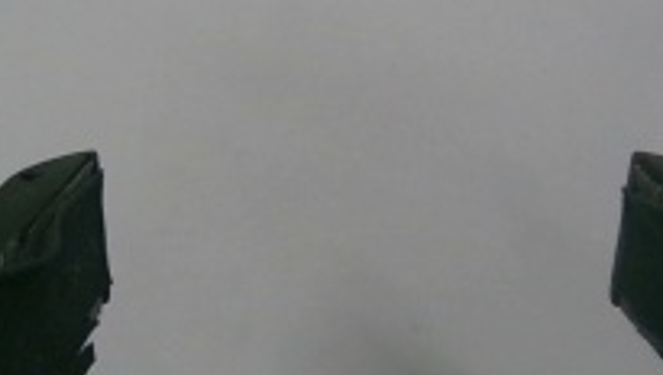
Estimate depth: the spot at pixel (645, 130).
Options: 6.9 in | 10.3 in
6.9 in

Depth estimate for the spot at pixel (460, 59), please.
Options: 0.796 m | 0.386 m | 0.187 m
0.187 m

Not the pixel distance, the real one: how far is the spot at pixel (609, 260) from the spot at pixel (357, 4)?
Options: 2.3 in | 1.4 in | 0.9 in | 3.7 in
3.7 in

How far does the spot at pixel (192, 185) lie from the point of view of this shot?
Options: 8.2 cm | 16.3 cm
16.3 cm

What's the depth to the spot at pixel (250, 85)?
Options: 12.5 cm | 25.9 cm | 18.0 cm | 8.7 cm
18.0 cm

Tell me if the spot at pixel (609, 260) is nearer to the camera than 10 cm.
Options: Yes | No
No

